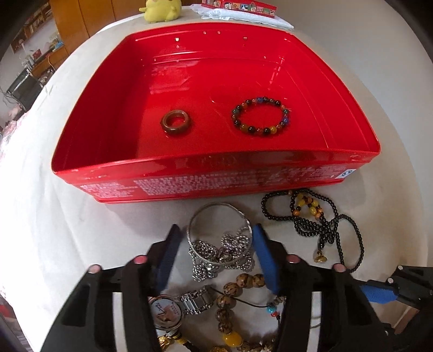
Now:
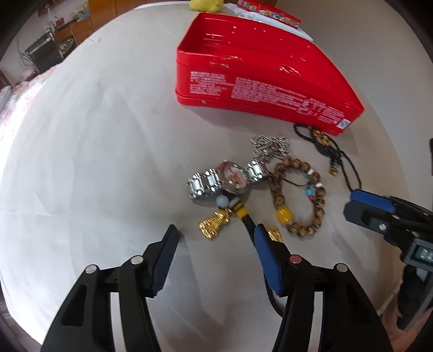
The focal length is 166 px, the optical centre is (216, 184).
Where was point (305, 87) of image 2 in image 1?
[265, 159]
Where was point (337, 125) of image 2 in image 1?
[336, 177]
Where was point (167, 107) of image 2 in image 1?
[91, 210]
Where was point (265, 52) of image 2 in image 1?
[228, 61]
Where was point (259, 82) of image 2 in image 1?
[171, 178]
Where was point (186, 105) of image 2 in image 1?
[109, 204]
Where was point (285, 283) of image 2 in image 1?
on the gripper
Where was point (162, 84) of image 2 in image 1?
hidden
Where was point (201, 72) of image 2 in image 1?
[89, 184]
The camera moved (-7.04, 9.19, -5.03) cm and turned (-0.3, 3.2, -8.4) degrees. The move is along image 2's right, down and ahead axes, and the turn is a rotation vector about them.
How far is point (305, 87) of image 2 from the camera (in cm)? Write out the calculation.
Same point in image 1: (265, 159)
Lens distortion: too large to triangulate
Estimated depth: about 13.3 cm
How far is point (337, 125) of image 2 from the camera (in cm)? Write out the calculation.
Same point in image 1: (336, 177)
Lens distortion: too large to triangulate
Estimated depth: about 17.7 cm
